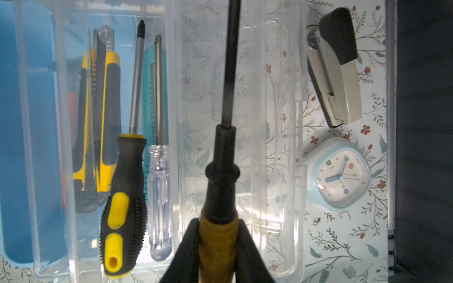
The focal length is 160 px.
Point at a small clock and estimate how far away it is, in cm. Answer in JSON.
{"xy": [338, 173], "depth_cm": 24.4}
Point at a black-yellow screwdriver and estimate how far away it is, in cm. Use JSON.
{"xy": [123, 221], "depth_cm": 9.7}
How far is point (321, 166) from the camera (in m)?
0.241
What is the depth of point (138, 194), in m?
0.105
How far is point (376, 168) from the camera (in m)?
0.277
